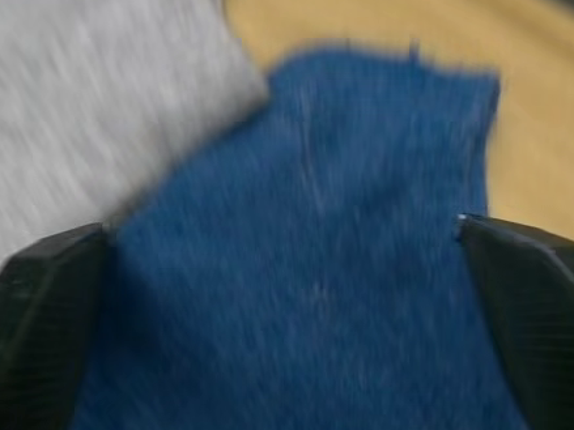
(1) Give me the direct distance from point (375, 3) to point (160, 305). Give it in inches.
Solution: 4.2
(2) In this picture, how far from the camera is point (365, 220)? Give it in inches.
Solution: 4.4
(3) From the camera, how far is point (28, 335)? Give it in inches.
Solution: 2.5
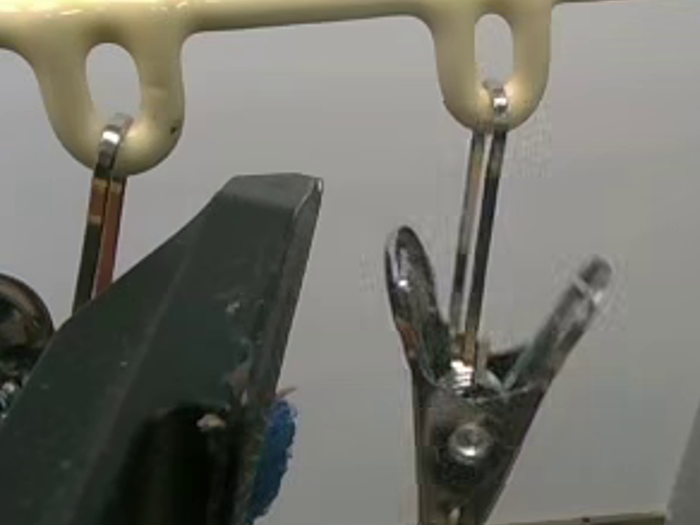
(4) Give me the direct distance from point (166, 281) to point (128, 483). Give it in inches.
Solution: 0.8
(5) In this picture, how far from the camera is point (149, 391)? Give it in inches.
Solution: 2.7
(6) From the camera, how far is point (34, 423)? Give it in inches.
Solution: 2.7
